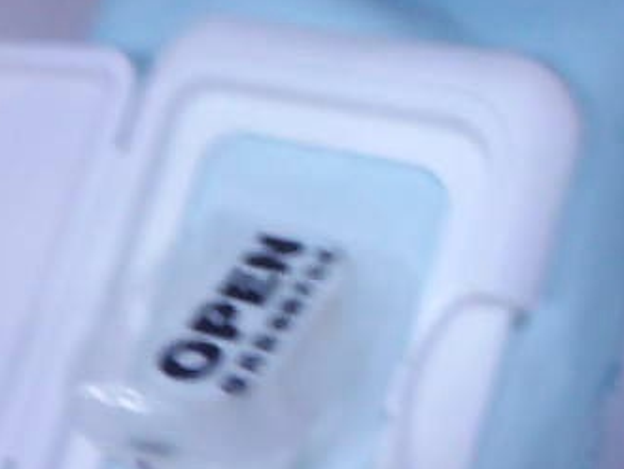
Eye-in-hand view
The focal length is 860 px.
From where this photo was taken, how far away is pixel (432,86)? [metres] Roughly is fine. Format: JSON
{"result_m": 0.14}
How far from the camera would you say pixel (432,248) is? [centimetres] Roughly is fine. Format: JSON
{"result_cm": 14}
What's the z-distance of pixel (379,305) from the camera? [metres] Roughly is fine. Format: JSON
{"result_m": 0.14}
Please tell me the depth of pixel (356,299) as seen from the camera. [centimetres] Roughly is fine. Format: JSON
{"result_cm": 14}
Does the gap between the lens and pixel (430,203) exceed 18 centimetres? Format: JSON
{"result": false}
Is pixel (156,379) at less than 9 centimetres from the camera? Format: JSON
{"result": false}
